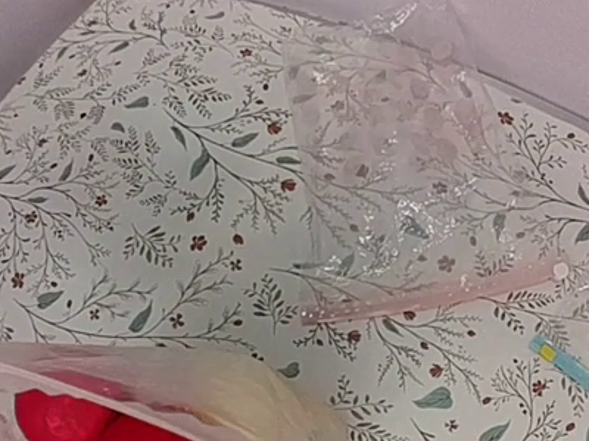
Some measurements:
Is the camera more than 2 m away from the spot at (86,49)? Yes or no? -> No
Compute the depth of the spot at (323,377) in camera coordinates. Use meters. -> Around 0.412 m.
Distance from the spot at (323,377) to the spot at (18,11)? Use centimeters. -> 66.5 cm
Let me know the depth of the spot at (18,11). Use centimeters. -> Roughly 63.1 cm.
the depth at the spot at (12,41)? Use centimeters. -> I'd estimate 64.8 cm.
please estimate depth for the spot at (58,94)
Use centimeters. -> About 60.0 cm from the camera.
